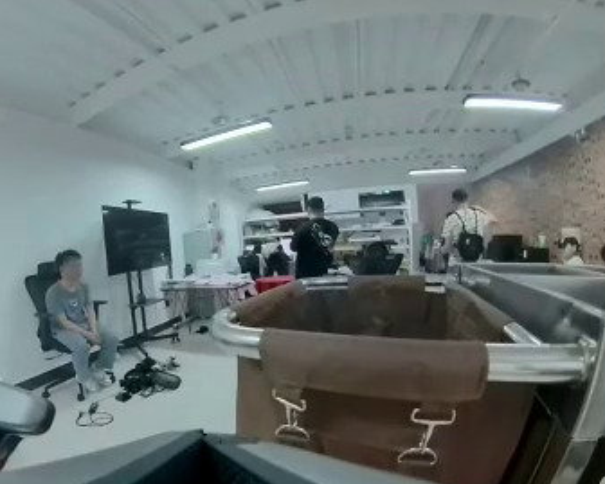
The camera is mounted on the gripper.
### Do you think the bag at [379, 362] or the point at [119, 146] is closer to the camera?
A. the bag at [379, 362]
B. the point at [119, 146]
A

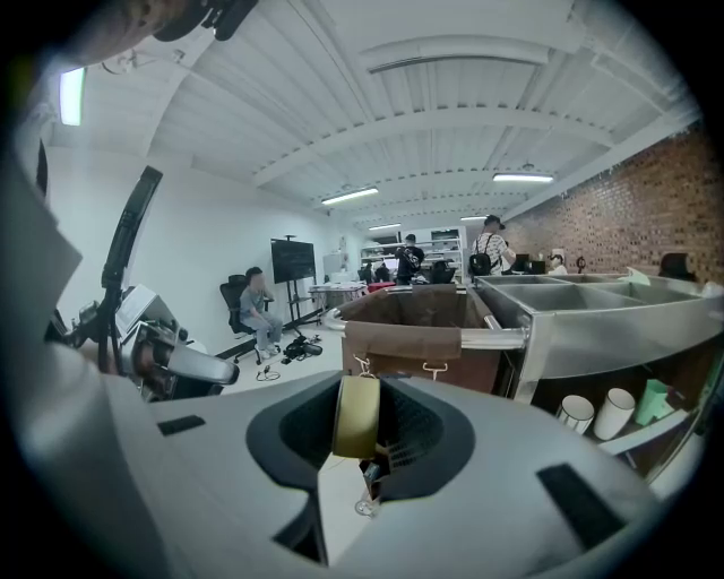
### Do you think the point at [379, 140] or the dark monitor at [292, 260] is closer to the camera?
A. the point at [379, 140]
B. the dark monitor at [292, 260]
A

